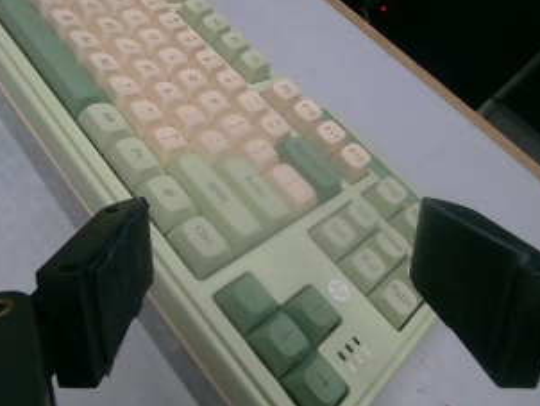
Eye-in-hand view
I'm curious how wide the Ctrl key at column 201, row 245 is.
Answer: Around 1.6 cm
